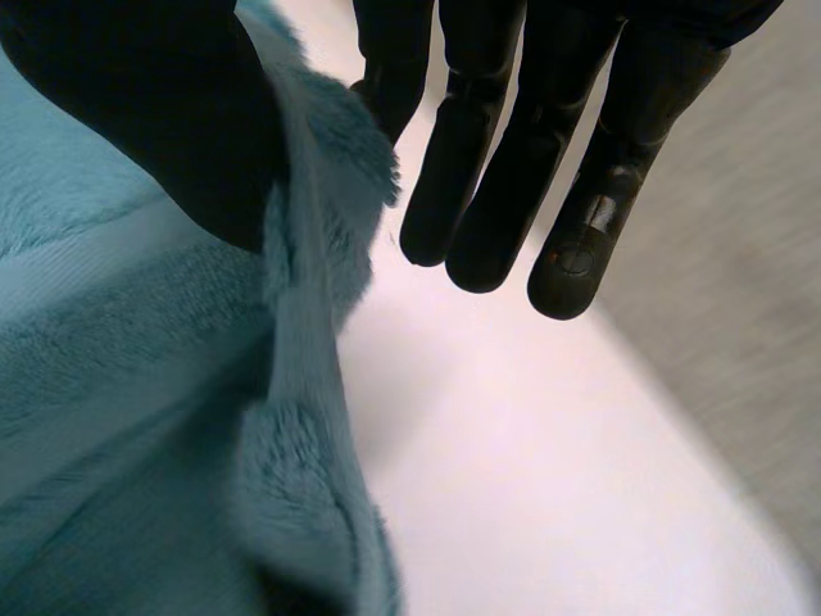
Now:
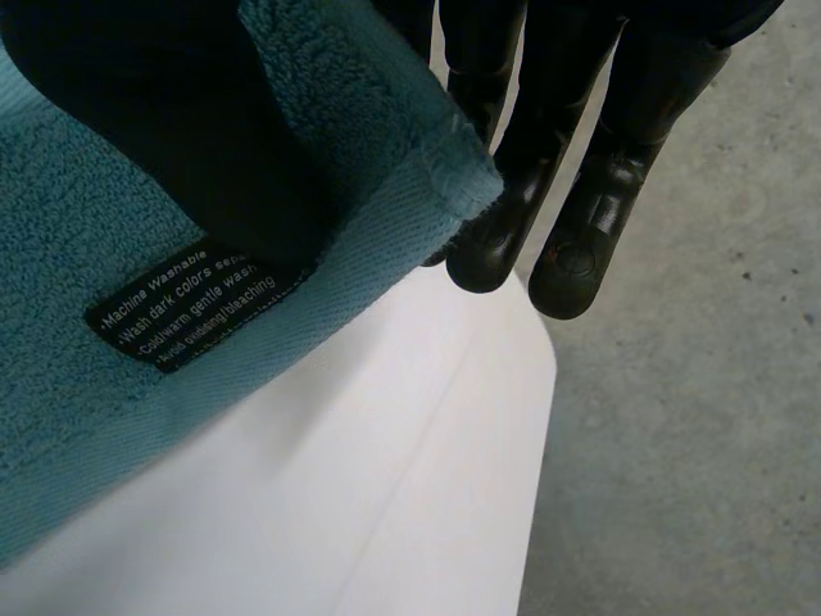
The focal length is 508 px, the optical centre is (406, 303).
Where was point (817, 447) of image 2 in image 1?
out of view
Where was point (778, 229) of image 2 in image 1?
out of view
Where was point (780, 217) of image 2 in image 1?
out of view
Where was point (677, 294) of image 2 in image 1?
out of view
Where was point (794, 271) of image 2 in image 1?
out of view
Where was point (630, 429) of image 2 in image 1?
out of view
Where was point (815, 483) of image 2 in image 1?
out of view
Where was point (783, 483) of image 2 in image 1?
out of view
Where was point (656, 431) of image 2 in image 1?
out of view
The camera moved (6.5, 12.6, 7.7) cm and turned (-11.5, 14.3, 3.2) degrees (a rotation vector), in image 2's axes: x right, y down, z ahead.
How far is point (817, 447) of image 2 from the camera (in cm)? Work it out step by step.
Match in image 1: out of view, so can't triangulate
Depth by eye ≈ 57.2 cm
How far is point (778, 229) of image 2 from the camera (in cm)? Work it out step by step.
Match in image 1: out of view, so can't triangulate
Depth by eye ≈ 50.5 cm
